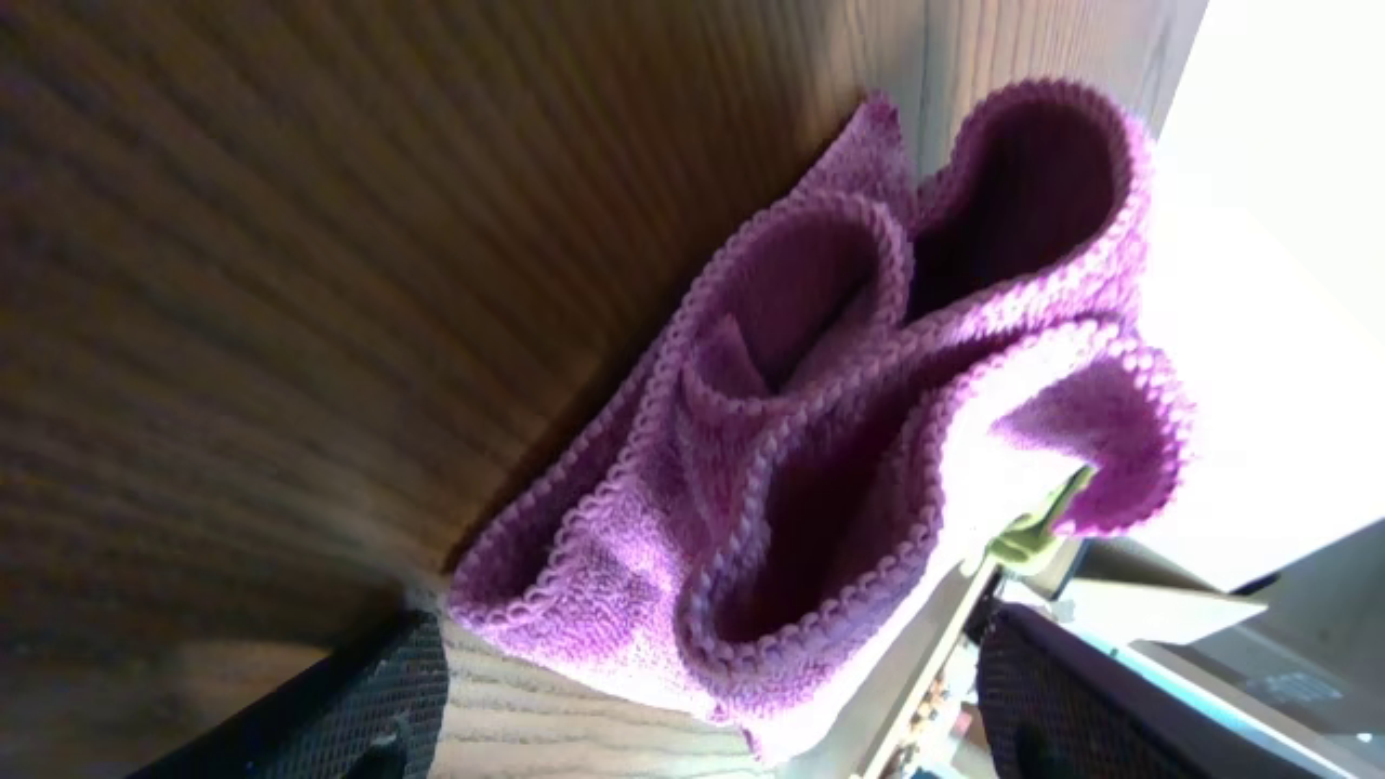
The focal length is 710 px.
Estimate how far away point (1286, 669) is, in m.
1.65
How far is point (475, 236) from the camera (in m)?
0.08
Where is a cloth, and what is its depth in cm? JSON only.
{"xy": [897, 366], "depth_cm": 8.7}
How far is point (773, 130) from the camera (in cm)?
11.1
